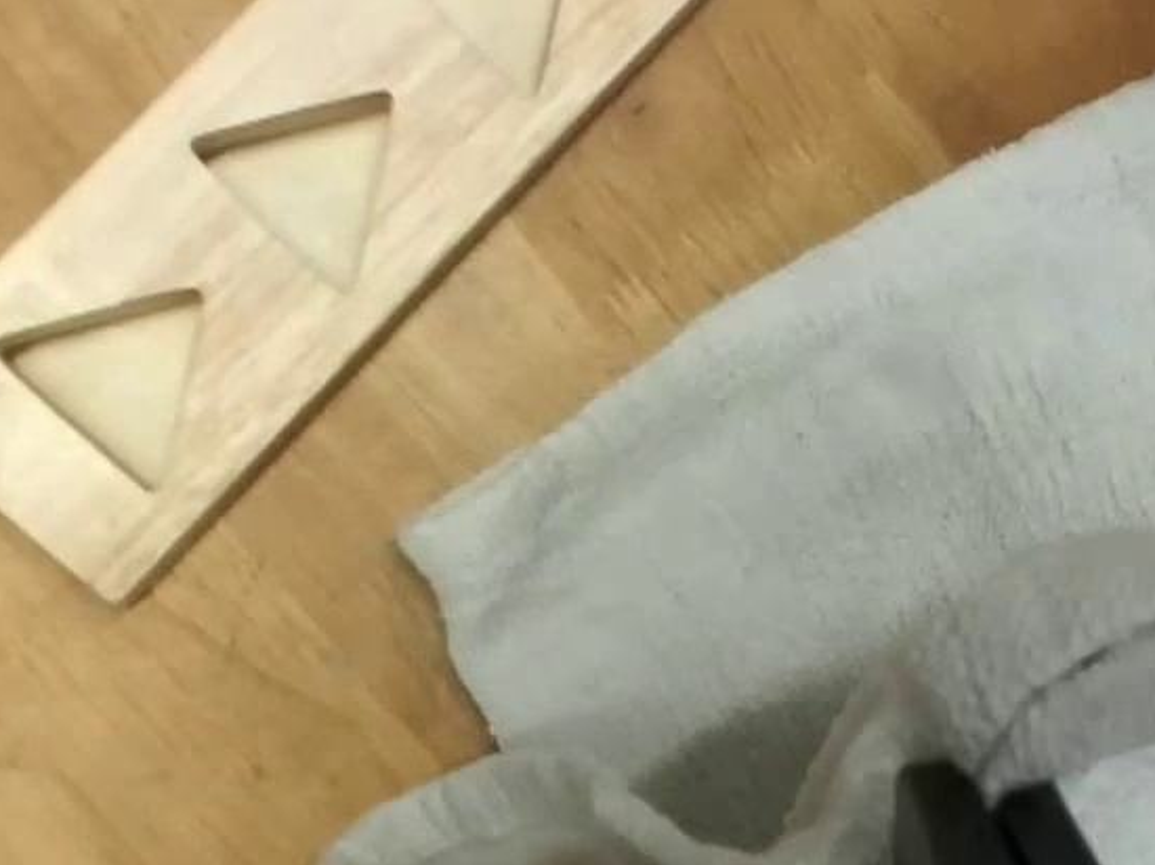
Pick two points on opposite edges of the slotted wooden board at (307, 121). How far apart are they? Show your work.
Physical size: about 5.3 cm
Opposite edges: (218, 37), (450, 257)
Apparent size = sqrt((450 - 218)^2 + (257 - 37)^2) = 320 px
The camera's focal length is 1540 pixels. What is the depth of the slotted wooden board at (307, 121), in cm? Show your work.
Depth = focal length * physical size / apparent size = 1540 * 5.3 / 320 = 25.5 cm
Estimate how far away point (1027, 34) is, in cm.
31.0
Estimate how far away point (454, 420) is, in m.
0.291
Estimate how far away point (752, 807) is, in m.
0.298
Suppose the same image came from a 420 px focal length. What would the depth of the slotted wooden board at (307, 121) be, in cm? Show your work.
Depth = focal length * physical size / apparent size = 420 * 5.3 / 320 = 7.0 cm
